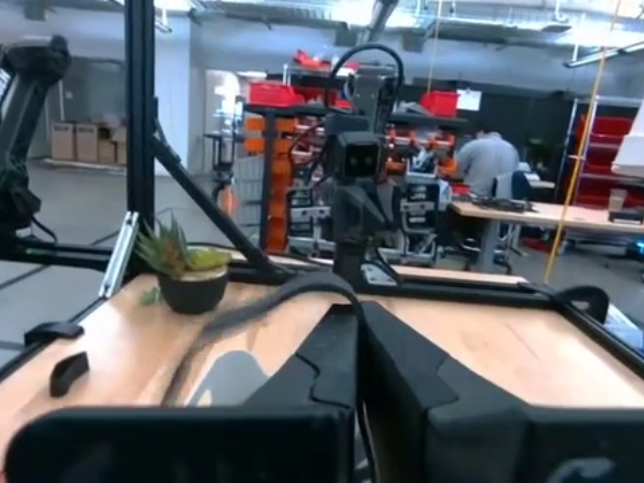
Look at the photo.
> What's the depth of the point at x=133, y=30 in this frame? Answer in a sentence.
From the look of it, the point at x=133, y=30 is 0.65 metres from the camera.
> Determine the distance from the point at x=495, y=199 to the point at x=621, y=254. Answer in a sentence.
distance from the point at x=495, y=199 to the point at x=621, y=254 is roughly 2.43 metres
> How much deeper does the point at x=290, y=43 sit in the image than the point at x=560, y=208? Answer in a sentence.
Subtracting the depth of the point at x=560, y=208 from that of the point at x=290, y=43 gives 2.16 metres.
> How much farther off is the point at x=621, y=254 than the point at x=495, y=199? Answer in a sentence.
Along the viewing axis, the point at x=621, y=254 lies beyond the point at x=495, y=199 by 1.59 metres.
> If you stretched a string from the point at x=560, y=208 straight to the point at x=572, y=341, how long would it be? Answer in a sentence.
The estimated distance from the point at x=572, y=341 to the point at x=560, y=208 is 2.17 metres.
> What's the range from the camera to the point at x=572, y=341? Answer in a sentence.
The estimated depth of the point at x=572, y=341 from the camera is 0.64 metres.
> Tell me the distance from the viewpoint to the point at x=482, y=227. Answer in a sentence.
From where the picture was taken, the point at x=482, y=227 is about 2.63 metres away.
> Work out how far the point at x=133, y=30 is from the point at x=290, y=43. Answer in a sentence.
Measured in 3D, the distance from the point at x=133, y=30 to the point at x=290, y=43 is 4.44 metres.
